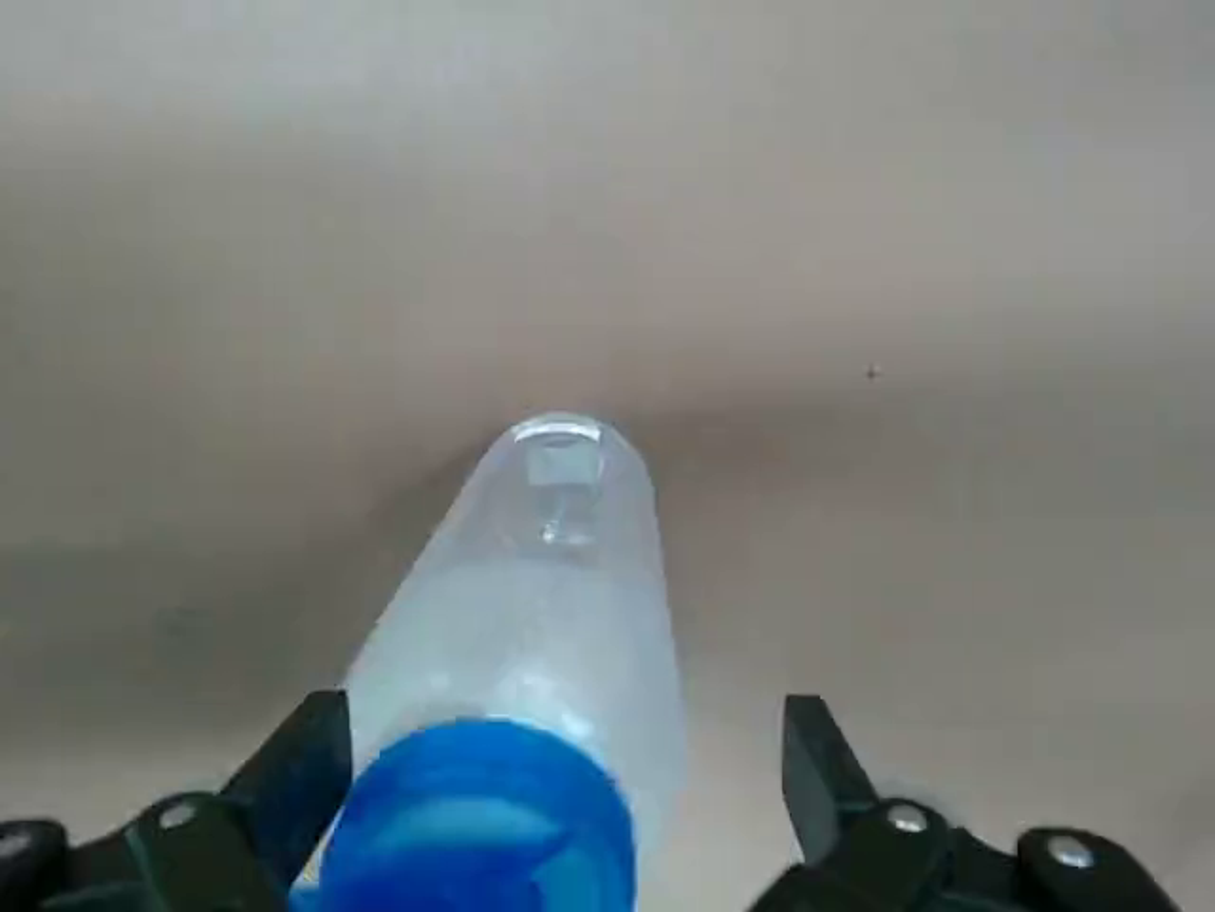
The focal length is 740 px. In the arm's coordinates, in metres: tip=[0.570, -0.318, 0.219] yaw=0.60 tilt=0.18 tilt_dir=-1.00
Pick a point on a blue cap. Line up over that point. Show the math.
Blue cap: at (475, 819)
Going straight down, the gripper lands at: (572, 700)
Offset right in the picture ≈ -0.015 m
Offset up in the picture ≈ -0.003 m
Picture right, in the arm's axes = (cos(yaw), sin(yaw)) = (cos(0.60), sin(0.60)) = (0.825, 0.565)
Picture up, in the arm's axes = (-sin(yaw), cos(yaw)) = (-0.565, 0.825)
Move = offset right × picture right + offset up × picture up = -0.015 × (0.825, 0.565) + (-0.003) × (-0.565, 0.825) = (-0.011, -0.011) m
Goal = tip + move = (0.570, -0.318) + (-0.011, -0.011) = (0.559, -0.329) m
Length of the move = √((-0.011)² + (-0.011)²) = 0.016 m
Lined up already (within 0.02 m)? 0.016 < 0.02, so yes
